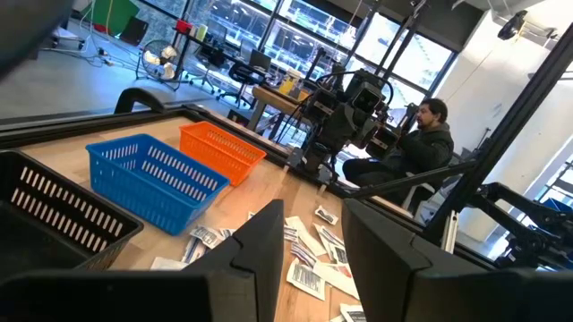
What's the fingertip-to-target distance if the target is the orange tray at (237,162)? 43.3 centimeters.
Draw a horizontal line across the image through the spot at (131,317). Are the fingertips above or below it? Above.
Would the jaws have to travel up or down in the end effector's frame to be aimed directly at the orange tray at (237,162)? Down.
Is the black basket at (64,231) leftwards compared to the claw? Yep.
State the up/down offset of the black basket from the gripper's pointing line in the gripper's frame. Down: 10.3 centimeters.
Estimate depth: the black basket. 28.2 centimeters.
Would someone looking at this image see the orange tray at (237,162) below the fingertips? Nope.
